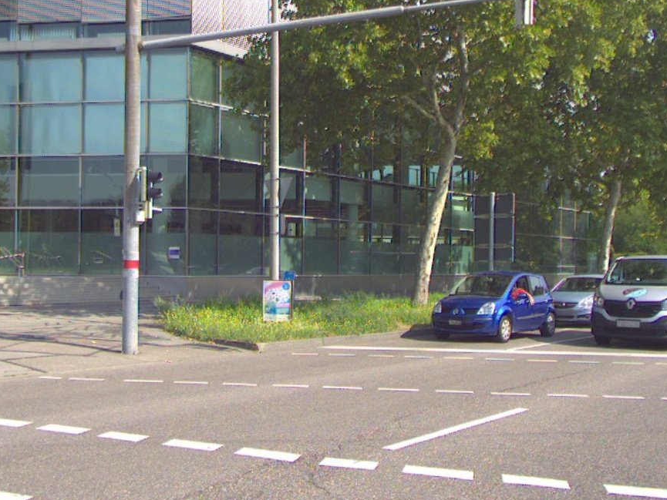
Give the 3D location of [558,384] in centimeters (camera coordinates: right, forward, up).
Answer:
(290, 1057, -170)

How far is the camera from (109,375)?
10190 millimetres

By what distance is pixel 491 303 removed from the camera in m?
17.5

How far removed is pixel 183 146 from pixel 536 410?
21.5 m

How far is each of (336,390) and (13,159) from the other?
22691 millimetres

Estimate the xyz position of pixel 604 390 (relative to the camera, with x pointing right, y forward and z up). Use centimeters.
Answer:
(334, 1018, -170)

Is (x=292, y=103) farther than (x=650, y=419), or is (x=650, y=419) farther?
(x=292, y=103)

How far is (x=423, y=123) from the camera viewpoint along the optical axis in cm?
2652

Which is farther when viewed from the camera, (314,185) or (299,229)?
(314,185)

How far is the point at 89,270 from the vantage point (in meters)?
27.4

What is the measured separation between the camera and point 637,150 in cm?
3039

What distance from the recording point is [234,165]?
39949mm

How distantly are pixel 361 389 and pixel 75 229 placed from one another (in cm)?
2110

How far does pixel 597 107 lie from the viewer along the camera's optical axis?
33.7 m

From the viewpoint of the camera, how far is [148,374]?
10.4m

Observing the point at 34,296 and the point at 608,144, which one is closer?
the point at 34,296

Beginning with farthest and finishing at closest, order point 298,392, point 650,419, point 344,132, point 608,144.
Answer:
point 608,144 → point 344,132 → point 298,392 → point 650,419

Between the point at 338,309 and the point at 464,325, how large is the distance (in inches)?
109

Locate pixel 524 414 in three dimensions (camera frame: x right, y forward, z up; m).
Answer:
(2.01, 8.58, -1.70)

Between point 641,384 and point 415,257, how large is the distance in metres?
12.8

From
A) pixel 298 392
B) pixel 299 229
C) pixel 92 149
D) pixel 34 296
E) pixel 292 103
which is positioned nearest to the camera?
pixel 298 392

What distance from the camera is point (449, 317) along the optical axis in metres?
17.9

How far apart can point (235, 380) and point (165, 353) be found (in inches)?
123
